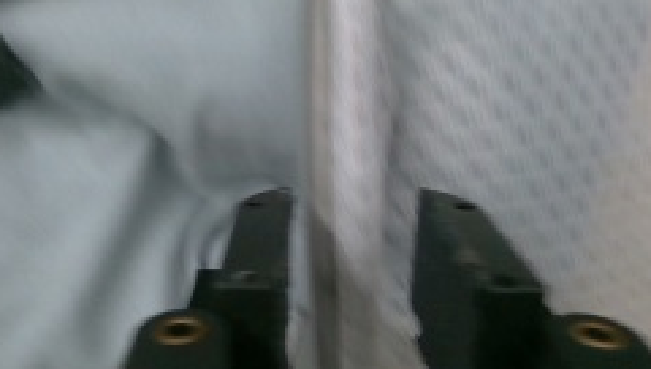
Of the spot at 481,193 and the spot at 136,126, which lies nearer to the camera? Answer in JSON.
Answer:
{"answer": "spot at 481,193"}
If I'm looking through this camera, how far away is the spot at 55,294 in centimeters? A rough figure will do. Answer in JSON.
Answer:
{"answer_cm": 16}
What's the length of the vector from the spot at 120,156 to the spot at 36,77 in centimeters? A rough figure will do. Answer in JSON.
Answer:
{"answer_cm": 3}
